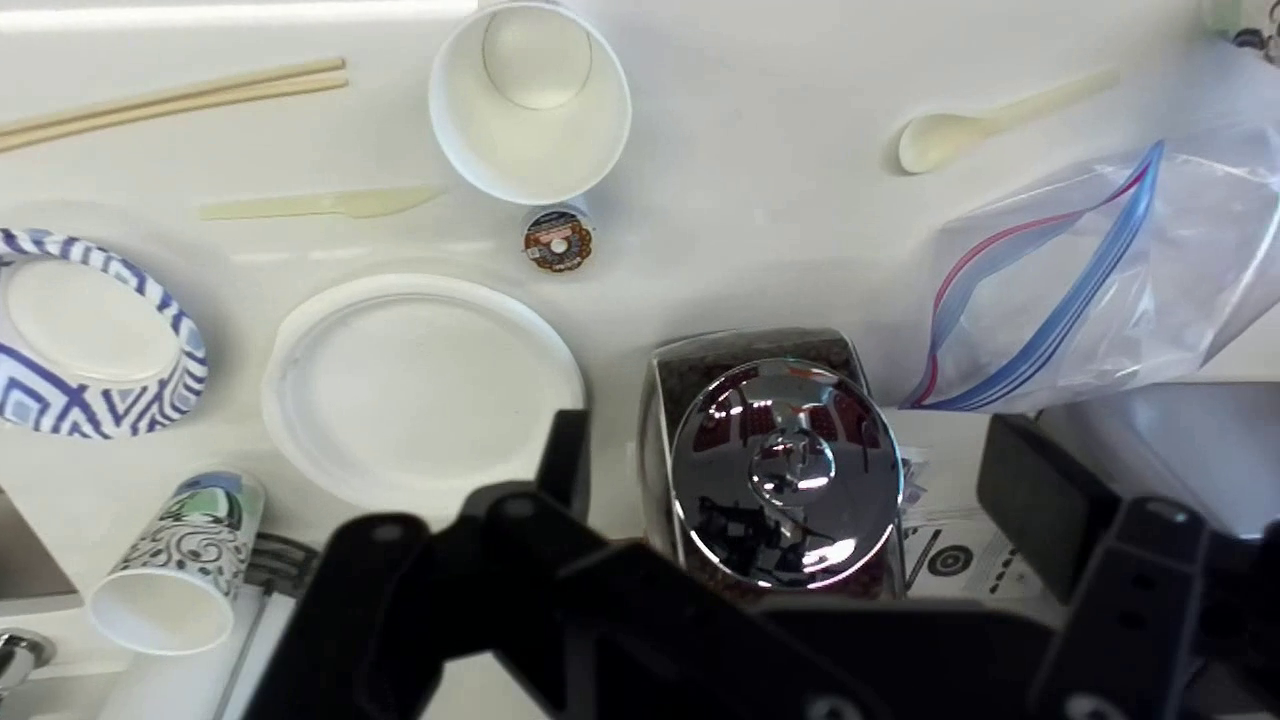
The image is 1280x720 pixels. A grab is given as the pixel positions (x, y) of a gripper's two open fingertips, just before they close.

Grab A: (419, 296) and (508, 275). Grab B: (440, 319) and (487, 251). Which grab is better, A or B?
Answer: B

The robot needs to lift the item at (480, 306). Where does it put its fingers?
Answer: [[272, 293], [355, 342]]

